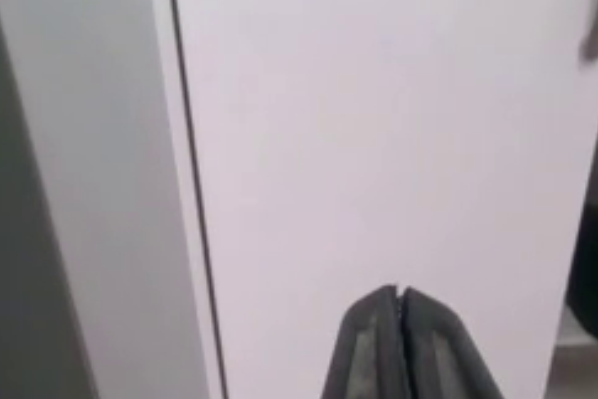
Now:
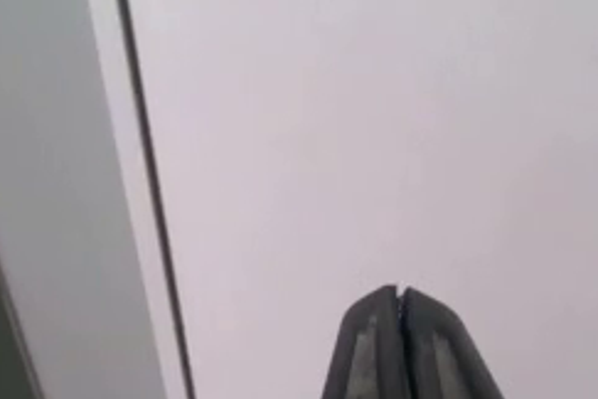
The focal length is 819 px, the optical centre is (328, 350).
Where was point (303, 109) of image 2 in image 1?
[303, 233]
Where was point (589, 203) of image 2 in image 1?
[478, 283]
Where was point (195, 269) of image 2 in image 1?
[236, 322]
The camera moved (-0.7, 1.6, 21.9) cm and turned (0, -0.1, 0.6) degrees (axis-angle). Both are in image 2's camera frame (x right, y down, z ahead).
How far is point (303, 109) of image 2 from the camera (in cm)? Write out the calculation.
Match in image 1: (303, 233)
Lens distortion: small
With the camera's turn undone = (303, 233) rotated by (0, 0.1, -0.6) degrees = (303, 233)
Disparity in y = 233 - 109 = 124 px
Pixels from centre = 233 - 350 = -117 px
Depth = (focal length · move down - pixels from centre · move ahead) / disparity = (819 · 1.6 - (-117) · 21.9) / 124 = (1310.4 - (-2562.3)) / 124 = 3872.7 / 124 = 31.2 cm
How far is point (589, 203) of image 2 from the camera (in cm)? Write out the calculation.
Match in image 1: (478, 283)
Lens distortion: small
With the camera's turn undone = (478, 283) rotated by (0, 0.1, -0.6) degrees = (479, 281)
Disparity in x = 479 - 589 = -110 px
Pixels from centre = 479 - 328 = 151 px
Depth = (focal length · move right - pixels from centre · move ahead) / disparity = (819 · (-0.7) - 151 · 21.9) / (-110) = (-573.3 - 3306.9) / (-110) = -3880.2 / (-110) = 35.3 cm
